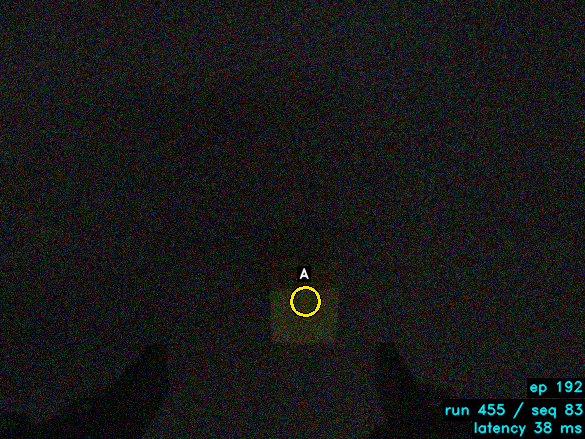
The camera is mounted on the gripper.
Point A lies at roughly 0.26 m from the camera.
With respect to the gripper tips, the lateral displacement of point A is 0.02 m to the right.
